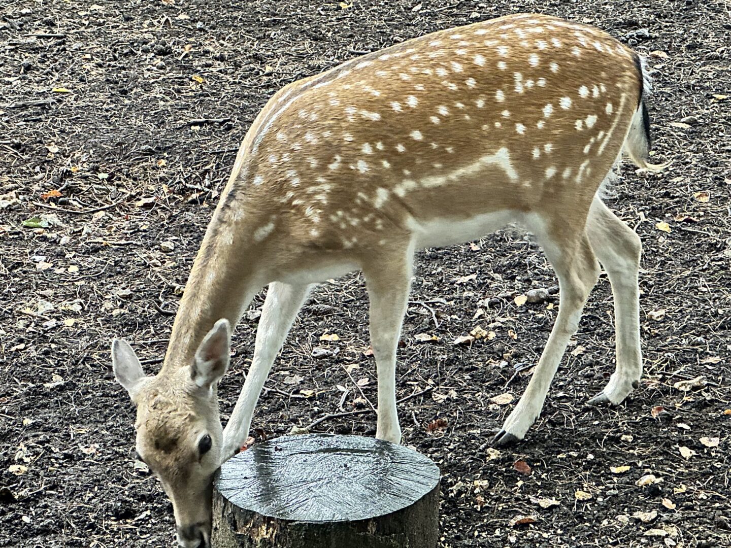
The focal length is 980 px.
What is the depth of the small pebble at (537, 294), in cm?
599.2
